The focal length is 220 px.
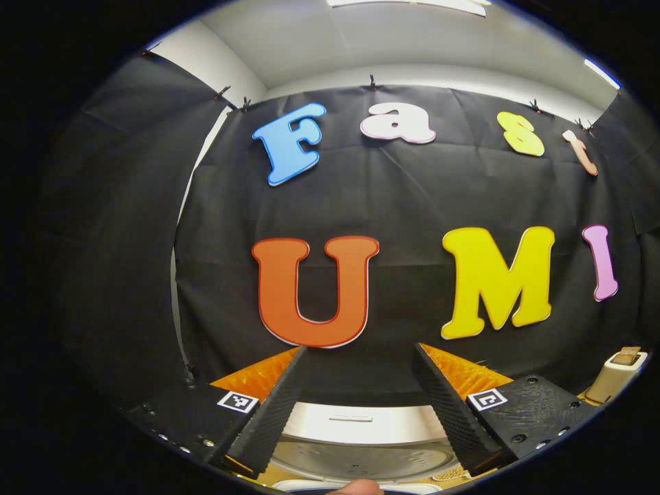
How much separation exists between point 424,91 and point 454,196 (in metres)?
0.487

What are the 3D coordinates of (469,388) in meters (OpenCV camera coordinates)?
(0.062, 0.076, 0.067)

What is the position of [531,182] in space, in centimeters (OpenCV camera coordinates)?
(54.4, -21.8, 39.2)

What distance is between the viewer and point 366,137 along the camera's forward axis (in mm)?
539

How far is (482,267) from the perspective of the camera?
0.396 meters

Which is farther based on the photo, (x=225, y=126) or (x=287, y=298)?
(x=225, y=126)

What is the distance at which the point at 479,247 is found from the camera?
407mm

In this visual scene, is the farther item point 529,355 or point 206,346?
point 206,346

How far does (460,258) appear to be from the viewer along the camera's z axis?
16.34 inches

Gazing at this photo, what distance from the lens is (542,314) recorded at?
32.0cm

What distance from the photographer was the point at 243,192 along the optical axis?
0.574m

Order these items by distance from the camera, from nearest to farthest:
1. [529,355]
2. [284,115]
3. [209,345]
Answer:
[529,355], [209,345], [284,115]

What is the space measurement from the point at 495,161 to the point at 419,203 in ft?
0.936

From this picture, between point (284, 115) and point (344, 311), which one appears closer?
point (344, 311)

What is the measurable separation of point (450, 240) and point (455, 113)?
486 mm

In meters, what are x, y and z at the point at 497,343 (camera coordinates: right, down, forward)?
(0.367, 0.250, 0.344)

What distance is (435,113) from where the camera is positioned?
1.643 ft

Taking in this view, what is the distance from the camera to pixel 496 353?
337 mm

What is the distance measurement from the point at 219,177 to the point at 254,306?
17.48 inches

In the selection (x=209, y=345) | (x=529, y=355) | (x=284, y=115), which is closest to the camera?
(x=529, y=355)

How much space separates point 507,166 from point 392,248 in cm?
43.0

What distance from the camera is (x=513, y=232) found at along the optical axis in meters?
0.389

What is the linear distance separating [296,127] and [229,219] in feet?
1.251
